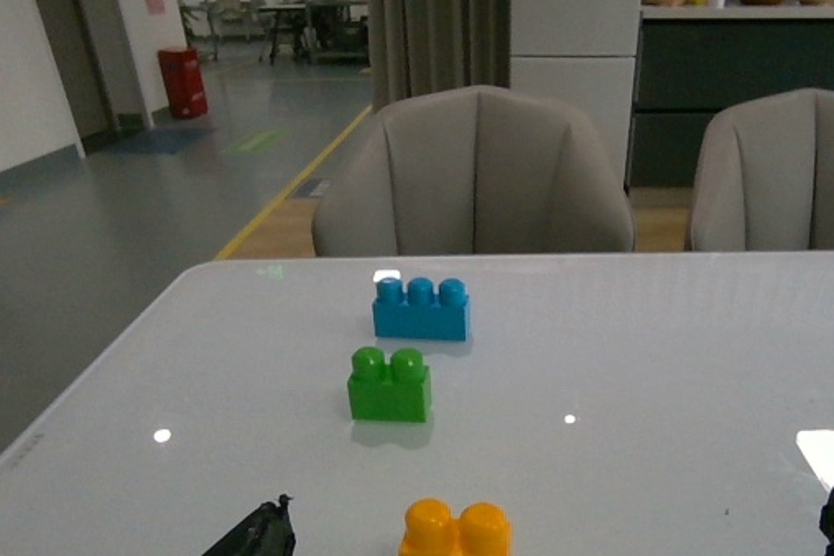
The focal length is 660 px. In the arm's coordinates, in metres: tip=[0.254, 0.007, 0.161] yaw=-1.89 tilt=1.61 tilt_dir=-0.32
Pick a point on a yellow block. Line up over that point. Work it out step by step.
Yellow block: pixel (456, 550)
Where the gripper would land: below the picture
Error right in the picture ≈ -0.015 m
Error up in the picture ≈ 0.201 m
Picture right, in the arm's axes = (cos(yaw), sin(yaw)) = (cos(-1.89), sin(-1.89)) = (-0.314, -0.949)
Picture up, in the arm's axes = (-sin(yaw), cos(yaw)) = (0.949, -0.314)
Move = error right × picture right + error up × picture up = -0.015 × (-0.314, -0.949) + 0.201 × (0.949, -0.314) = (0.195, -0.049) m
Target = tip + move = (0.254, 0.007) + (0.195, -0.049) = (0.449, -0.042) m
Distance to move = √(0.195² + (-0.049)²) = 0.201 m
Lined up before the move (within 0.02 m)? 0.201 ≥ 0.02, so no
